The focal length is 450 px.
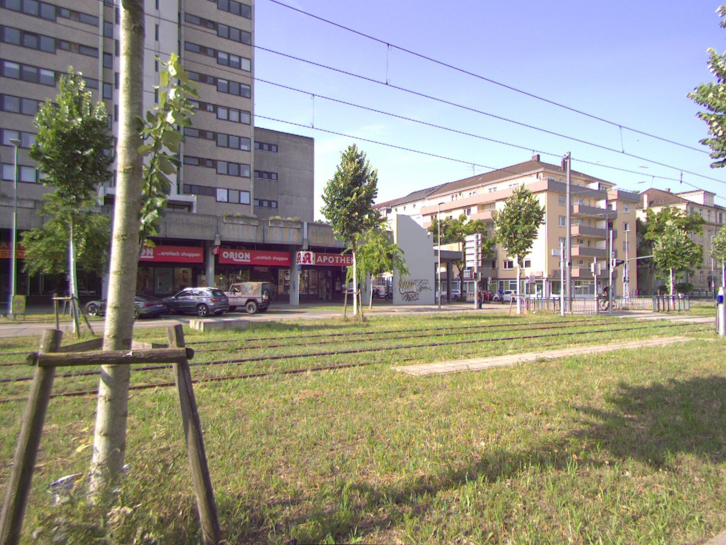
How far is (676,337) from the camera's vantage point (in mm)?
11870

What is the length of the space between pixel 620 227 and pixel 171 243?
6331 centimetres

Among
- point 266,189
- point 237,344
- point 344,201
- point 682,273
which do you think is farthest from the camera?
point 682,273

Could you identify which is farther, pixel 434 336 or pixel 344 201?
pixel 344 201

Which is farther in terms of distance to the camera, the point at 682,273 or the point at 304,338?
the point at 682,273

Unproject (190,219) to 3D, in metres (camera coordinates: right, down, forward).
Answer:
(-12.37, -3.67, 31.52)

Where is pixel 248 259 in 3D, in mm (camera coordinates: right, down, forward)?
(-9171, -1001, 35389)

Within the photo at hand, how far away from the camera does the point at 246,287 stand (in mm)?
29160

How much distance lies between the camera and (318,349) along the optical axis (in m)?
9.39

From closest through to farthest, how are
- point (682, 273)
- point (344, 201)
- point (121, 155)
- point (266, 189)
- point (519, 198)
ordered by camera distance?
point (121, 155) → point (344, 201) → point (519, 198) → point (266, 189) → point (682, 273)

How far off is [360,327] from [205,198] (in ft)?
118

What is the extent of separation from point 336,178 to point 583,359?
38.5 feet

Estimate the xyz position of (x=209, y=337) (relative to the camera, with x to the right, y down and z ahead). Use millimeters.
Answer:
(-3963, 1606, 11350)

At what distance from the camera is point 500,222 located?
23574mm

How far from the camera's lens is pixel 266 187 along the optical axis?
56665 mm

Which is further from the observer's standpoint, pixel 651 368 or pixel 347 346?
pixel 347 346

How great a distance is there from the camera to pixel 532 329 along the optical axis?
14078mm

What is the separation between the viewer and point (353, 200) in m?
17.4

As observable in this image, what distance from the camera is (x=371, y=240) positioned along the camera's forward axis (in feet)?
107

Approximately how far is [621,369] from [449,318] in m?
10.9

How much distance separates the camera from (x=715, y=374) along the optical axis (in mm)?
6974

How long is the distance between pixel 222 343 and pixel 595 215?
224ft

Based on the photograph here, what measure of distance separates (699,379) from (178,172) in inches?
1761
